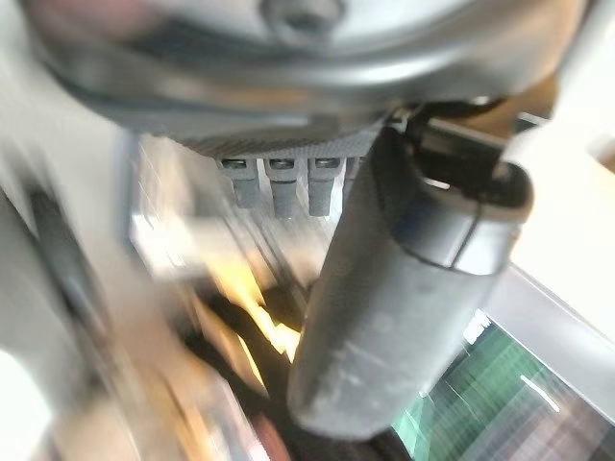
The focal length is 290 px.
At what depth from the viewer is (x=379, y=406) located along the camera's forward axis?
0.290 feet

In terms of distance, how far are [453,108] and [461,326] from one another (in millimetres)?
44

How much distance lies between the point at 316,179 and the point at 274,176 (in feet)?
0.074

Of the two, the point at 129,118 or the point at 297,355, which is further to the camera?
the point at 297,355

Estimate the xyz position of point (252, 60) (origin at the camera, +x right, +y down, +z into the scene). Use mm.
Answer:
(-11, -31, 50)

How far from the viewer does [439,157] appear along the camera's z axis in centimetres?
5.1

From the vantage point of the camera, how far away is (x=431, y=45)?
0.046 meters

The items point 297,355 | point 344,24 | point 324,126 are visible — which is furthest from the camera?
point 297,355

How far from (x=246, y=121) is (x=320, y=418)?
0.097 meters

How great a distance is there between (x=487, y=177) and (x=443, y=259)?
0.051 ft

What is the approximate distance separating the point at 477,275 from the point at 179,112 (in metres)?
0.068

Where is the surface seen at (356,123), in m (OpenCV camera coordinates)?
(0.008, -0.027, 0.066)

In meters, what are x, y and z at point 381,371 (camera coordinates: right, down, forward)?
(0.017, 0.034, 0.078)

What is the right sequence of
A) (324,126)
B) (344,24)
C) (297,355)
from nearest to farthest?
(344,24), (324,126), (297,355)

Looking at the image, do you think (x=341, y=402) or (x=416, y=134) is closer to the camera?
(x=416, y=134)

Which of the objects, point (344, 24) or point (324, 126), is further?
point (324, 126)

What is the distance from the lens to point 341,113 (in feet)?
0.202

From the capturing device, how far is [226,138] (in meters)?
0.079

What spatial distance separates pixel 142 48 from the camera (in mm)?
51

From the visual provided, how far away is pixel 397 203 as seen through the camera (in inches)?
2.06

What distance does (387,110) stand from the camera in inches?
2.33

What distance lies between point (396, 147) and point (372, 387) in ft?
0.214

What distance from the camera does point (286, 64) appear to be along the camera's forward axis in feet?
0.166
